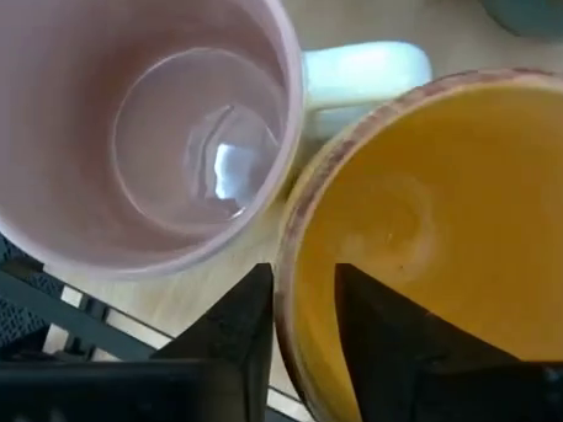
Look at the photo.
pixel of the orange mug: (474, 234)
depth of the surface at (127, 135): 17.0 centimetres
